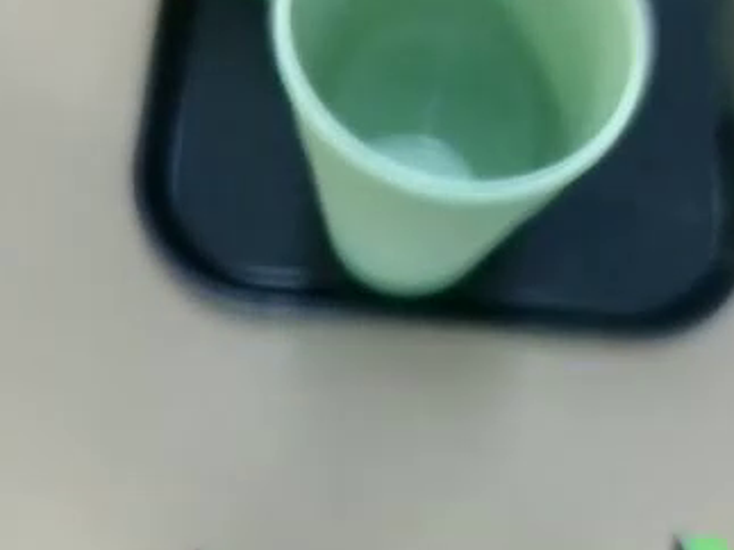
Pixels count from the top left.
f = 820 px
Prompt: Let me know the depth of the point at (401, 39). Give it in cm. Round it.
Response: 27 centimeters

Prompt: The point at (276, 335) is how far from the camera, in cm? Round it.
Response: 33 centimeters

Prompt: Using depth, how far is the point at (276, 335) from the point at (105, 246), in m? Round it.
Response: 0.08 meters

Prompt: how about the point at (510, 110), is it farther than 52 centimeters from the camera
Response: No

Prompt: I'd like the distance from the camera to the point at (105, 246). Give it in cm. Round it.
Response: 33 centimeters

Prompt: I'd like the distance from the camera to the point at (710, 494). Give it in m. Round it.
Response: 0.32 meters

